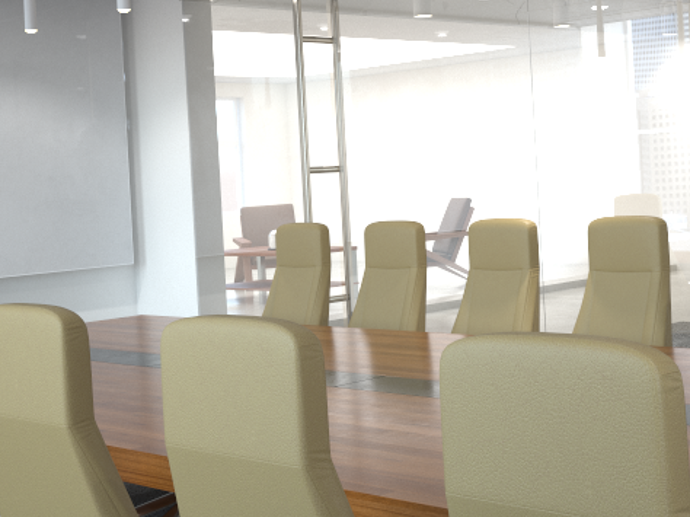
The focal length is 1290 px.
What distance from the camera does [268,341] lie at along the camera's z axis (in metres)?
2.41

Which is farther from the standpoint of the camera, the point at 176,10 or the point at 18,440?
the point at 176,10

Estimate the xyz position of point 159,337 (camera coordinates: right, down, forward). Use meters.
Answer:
(-0.94, 0.40, 6.83)

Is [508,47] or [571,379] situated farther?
[508,47]

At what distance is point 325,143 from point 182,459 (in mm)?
7719

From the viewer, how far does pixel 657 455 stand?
1.78m

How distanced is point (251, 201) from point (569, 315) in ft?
11.4

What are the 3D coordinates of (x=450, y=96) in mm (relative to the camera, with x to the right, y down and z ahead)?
(753, -1158, 9194)

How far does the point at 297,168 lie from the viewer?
415 inches

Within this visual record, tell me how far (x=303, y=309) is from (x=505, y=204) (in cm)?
192

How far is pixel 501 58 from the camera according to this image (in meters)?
8.80

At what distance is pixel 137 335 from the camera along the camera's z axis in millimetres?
6973

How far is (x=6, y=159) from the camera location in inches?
448

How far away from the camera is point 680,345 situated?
311 inches

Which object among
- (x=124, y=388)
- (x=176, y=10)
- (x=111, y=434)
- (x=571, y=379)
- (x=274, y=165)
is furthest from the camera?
(x=176, y=10)

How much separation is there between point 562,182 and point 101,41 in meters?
5.23

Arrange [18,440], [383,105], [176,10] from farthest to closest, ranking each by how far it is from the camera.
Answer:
[176,10] → [383,105] → [18,440]

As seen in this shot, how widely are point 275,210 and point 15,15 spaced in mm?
2894

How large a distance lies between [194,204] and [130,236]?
0.88 metres

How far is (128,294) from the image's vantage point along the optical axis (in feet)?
40.8

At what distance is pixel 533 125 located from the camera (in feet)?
28.3

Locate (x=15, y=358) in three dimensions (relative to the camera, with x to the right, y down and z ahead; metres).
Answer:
(-0.75, 0.23, 3.11)
